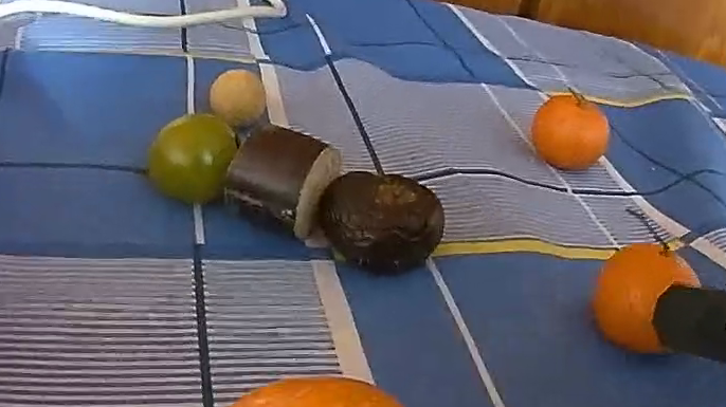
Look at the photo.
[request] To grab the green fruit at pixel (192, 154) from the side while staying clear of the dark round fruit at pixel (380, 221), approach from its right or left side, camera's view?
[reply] left
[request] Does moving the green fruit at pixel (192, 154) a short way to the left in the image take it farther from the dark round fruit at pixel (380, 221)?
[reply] yes
